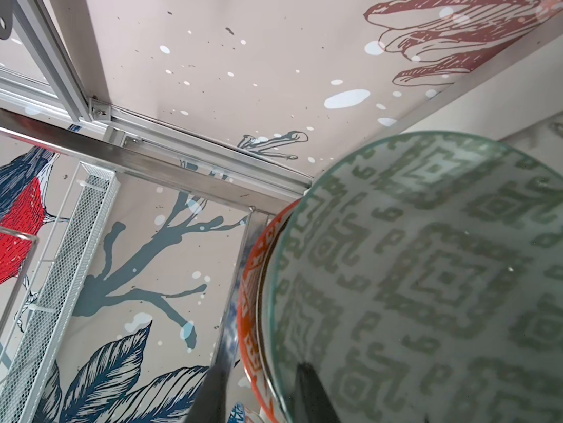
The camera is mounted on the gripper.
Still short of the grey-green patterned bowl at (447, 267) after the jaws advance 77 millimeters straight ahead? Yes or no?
No.
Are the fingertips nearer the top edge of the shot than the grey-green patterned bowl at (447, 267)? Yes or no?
No.
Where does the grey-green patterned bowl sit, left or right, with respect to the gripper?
Right.
